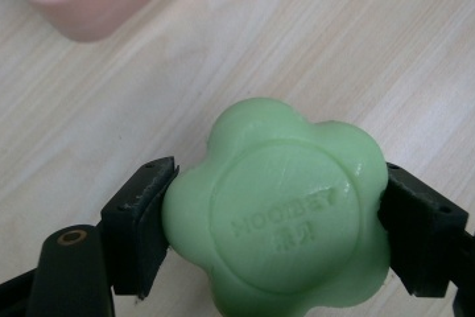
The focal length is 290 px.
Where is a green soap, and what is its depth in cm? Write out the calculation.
Location: (271, 221)
Edge pixels: (164, 209), (377, 205)
Apparent span = √((377 - 164)² + (209 - 205)²) = 213 px
Actual span ≈ 5.7 cm
Distance from the camera = focal length · actual span / apparent span = 290 · 5.7 / 213 = 7.8 cm
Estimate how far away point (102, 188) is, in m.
0.147
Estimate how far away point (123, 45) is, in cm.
15.1
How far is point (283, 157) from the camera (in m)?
0.072
